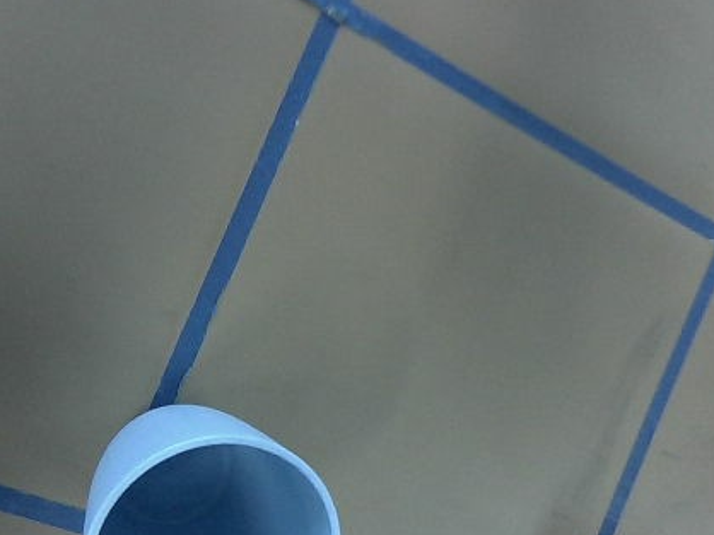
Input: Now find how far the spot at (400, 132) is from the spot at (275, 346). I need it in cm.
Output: roughly 11.0 cm
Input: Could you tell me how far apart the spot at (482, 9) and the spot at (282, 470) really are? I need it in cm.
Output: roughly 22.5 cm
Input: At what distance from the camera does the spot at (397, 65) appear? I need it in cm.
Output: roughly 35.7 cm
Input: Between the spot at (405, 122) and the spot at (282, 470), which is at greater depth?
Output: the spot at (405, 122)
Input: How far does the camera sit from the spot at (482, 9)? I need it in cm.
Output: roughly 37.1 cm
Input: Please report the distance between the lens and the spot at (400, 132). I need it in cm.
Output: roughly 36.0 cm
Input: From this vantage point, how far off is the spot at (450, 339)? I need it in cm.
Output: roughly 37.4 cm
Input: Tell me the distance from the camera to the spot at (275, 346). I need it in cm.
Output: roughly 34.5 cm
